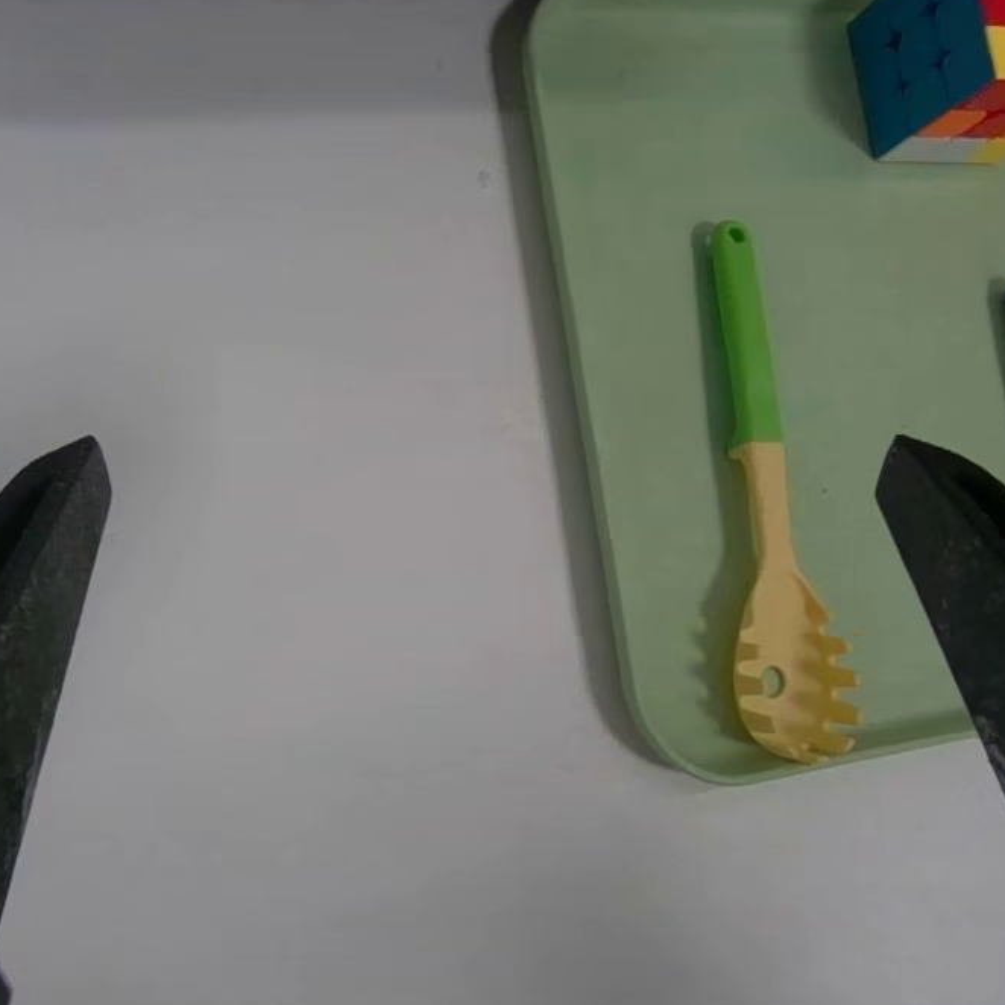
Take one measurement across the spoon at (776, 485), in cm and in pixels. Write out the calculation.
Real size ≈ 15.3 cm
Opposite edges: (759, 283), (801, 762)
Size in pixels = √((801 - 759)² + (762 - 283)²) = 481 px
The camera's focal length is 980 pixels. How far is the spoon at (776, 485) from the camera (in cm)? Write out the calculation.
Distance from the camera = focal length · real size / size in pixels = 980 · 15.3 / 481 = 31.2 cm
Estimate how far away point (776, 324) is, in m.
0.334
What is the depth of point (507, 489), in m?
0.302
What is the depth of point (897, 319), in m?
0.346
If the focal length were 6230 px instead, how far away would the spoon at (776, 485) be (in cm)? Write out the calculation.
Distance from the camera = focal length · real size / size in pixels = 6230 · 15.3 / 481 = 198.2 cm
